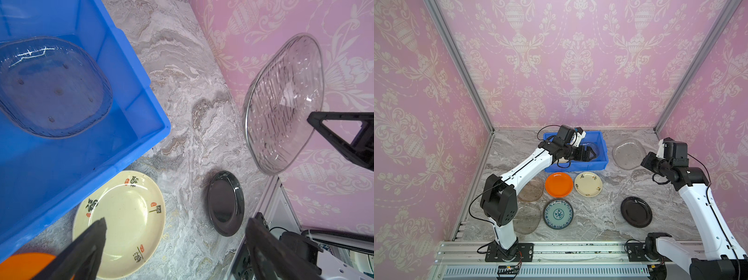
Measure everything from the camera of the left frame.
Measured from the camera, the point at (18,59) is 8.0 in away.
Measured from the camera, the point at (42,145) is 8.4 in away.
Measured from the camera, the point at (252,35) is 20.6 in away.
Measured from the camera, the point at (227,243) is 16.7 in away.
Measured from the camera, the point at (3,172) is 7.2 in away.
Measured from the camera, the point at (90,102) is 10.4 in away.
